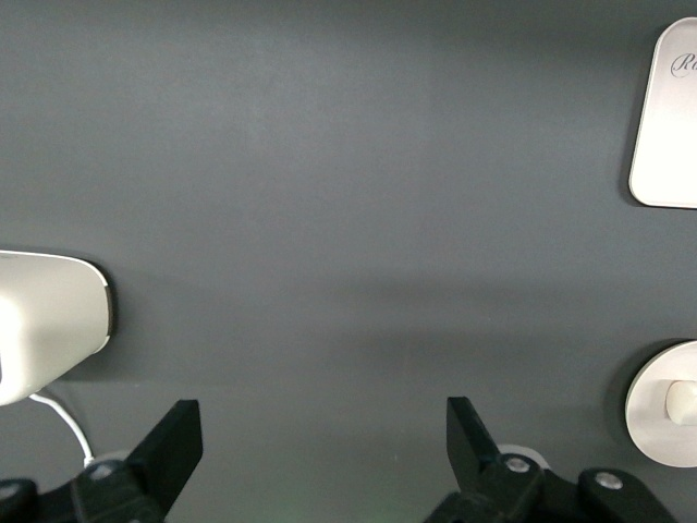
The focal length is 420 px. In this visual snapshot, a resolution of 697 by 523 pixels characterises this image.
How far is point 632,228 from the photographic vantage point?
56.2 centimetres

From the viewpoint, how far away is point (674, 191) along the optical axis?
549 mm

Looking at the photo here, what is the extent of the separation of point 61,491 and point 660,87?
681mm

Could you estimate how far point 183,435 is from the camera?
0.449 ft

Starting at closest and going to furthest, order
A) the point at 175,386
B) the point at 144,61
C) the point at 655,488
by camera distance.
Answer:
the point at 144,61 < the point at 175,386 < the point at 655,488

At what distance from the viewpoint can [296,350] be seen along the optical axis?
59.2cm

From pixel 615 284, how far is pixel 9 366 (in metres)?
0.725

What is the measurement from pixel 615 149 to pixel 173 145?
56.7cm

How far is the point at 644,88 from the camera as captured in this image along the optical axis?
0.525 meters

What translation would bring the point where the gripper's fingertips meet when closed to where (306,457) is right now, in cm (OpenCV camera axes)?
(-5.7, 22.3, 46.4)

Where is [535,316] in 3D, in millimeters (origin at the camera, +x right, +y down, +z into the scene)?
(255, 70, 586)

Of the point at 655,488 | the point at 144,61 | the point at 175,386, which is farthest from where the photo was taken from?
the point at 655,488

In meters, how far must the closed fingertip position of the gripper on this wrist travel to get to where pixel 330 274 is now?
0.410

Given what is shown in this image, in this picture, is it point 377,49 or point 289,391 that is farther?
point 289,391

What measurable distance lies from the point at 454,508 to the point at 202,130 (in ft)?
1.768

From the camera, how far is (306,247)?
56.2 centimetres

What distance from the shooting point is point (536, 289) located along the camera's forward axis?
578 mm

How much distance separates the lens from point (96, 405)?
0.606 m

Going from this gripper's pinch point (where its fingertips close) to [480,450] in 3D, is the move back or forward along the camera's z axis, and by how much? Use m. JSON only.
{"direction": "back", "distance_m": 0.049}

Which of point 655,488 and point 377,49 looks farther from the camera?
point 655,488

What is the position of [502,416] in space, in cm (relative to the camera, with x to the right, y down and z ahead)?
(22.1, 22.1, 61.7)

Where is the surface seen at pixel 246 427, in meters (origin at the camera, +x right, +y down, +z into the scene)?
(-0.154, 0.237, 0.617)

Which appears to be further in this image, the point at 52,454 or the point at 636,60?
the point at 52,454

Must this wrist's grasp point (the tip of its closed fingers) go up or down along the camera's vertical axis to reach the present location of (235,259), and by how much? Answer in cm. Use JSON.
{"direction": "up", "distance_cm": 7.1}

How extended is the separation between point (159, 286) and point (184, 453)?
481mm

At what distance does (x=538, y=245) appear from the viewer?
56.5cm
